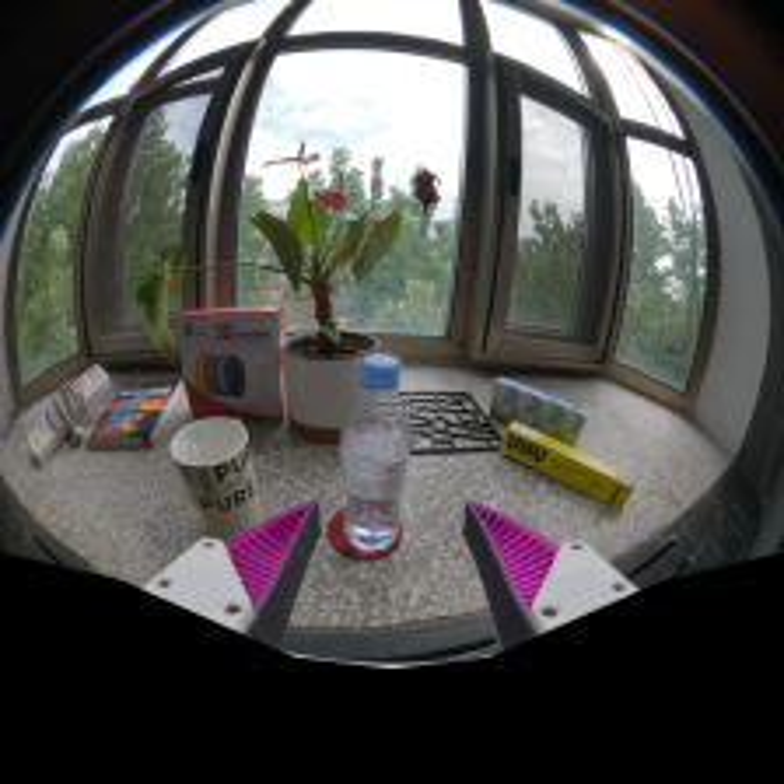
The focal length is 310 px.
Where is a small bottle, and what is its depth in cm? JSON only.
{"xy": [376, 432], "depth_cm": 23.7}
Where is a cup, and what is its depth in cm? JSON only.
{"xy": [201, 442], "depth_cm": 29.3}
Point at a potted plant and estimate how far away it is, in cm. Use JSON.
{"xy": [313, 246], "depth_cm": 47.8}
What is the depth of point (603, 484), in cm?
38.1
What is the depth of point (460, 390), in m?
0.754
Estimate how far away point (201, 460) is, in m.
0.290
